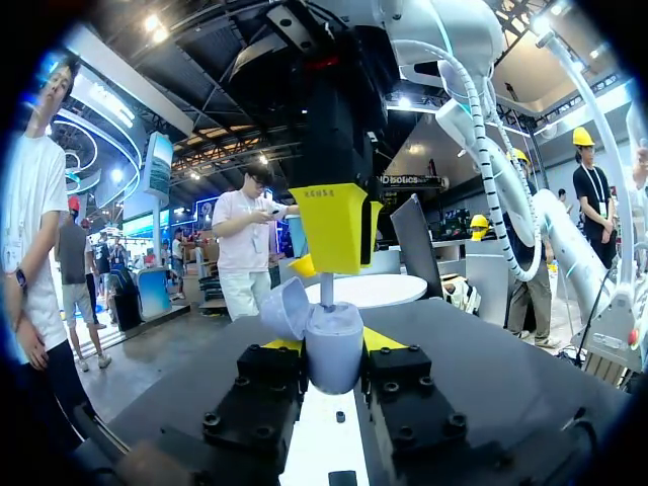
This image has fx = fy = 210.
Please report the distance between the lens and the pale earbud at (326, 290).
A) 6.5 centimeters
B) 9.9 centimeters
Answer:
B) 9.9 centimeters
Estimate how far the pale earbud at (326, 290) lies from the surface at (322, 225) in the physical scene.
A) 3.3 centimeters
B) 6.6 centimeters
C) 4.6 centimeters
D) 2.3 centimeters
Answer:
A) 3.3 centimeters
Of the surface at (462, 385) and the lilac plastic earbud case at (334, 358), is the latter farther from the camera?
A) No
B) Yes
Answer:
A) No
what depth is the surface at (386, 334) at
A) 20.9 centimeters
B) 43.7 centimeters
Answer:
B) 43.7 centimeters
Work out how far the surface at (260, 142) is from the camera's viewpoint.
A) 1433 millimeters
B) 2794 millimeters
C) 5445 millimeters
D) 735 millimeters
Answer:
C) 5445 millimeters
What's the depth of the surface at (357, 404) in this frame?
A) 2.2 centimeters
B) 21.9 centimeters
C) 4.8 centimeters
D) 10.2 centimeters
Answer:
B) 21.9 centimeters
